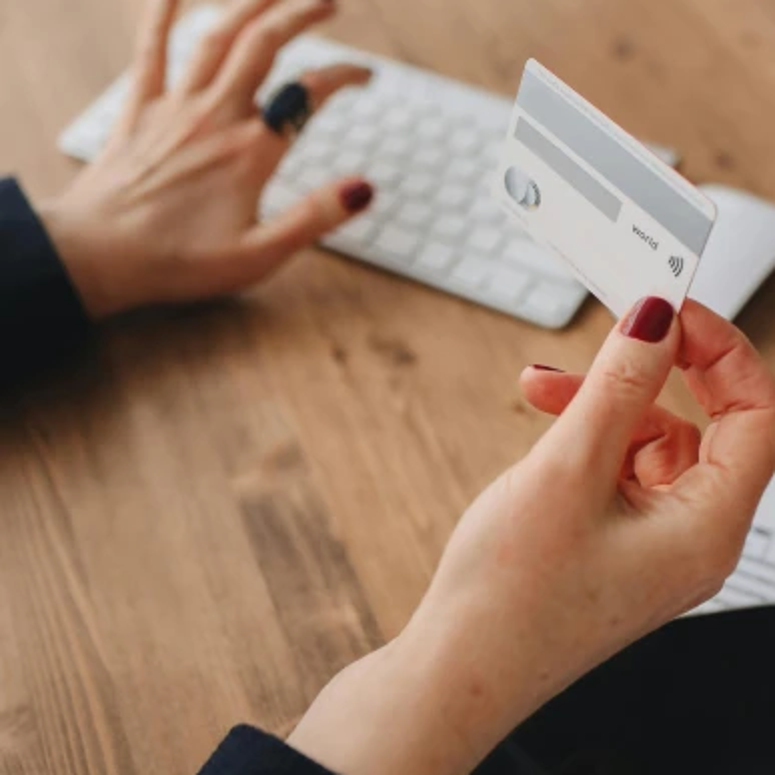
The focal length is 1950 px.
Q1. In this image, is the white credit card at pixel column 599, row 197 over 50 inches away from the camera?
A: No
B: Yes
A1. A

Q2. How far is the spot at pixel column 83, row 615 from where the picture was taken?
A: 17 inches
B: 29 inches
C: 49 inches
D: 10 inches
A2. B

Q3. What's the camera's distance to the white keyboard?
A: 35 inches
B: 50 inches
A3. A

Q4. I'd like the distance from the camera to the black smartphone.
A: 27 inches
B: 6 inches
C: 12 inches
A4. A

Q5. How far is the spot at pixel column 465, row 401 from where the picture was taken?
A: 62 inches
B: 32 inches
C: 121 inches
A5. B

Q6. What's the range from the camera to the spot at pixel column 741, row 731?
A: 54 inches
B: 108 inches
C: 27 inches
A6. C

